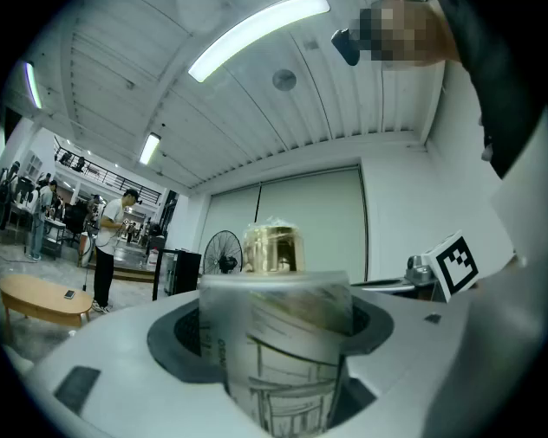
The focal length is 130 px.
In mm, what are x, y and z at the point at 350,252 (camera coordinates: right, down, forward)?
(943, 411, 1451)

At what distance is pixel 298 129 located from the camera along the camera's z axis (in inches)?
64.64

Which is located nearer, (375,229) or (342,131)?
(375,229)

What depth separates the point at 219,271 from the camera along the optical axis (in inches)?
58.13

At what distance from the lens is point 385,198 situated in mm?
1215

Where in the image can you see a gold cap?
(273, 249)

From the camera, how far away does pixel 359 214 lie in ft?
4.960

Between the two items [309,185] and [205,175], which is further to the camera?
[205,175]

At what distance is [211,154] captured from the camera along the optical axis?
231.6 cm

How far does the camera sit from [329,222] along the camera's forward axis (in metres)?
1.698

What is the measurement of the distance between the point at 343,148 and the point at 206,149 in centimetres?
235.8

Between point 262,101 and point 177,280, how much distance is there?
9.026 feet

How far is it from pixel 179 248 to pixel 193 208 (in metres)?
1.338

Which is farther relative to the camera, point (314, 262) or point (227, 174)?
point (227, 174)

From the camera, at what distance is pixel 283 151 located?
211.2 centimetres

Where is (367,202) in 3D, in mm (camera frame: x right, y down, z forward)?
(1116, -204, 1371)

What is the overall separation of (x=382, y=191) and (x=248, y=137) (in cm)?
203.5

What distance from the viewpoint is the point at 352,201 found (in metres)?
1.599
